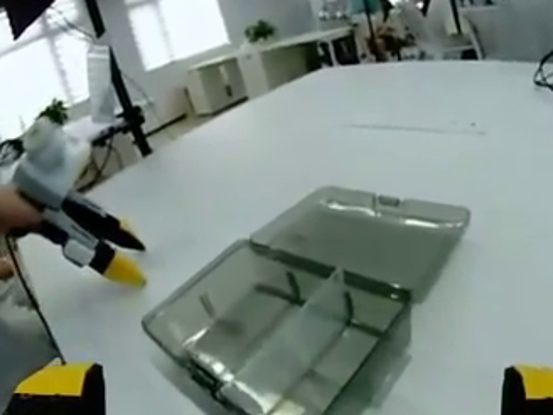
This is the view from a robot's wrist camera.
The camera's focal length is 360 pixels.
Need to know if the spot at pixel (424, 221) is further from the camera than the spot at pixel (479, 32).
Answer:
no
For the spot at pixel (164, 112) and the spot at pixel (248, 252), how much farther from the camera is the first? Answer in inches.
Answer:
~172.4 inches
Estimate the real-world distance between the spot at pixel (203, 86) and the spot at pixel (164, 112). Answer in inches.
Answer:
~27.7 inches
Along the viewing direction, how far away is the spot at pixel (203, 86)? Answer in inches.
Answer:
~173.8 inches
Distance from camera to the spot at pixel (37, 297): does it exceed 10 inches?
Answer:
yes
